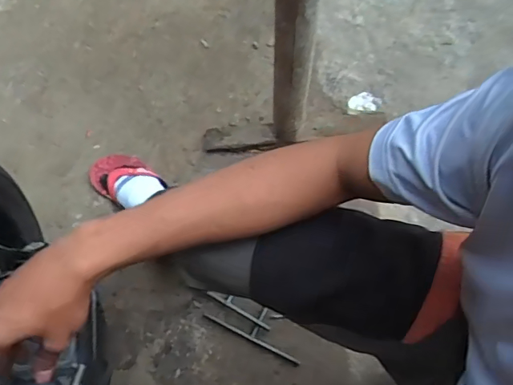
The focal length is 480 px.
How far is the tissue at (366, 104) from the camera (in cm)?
108.0
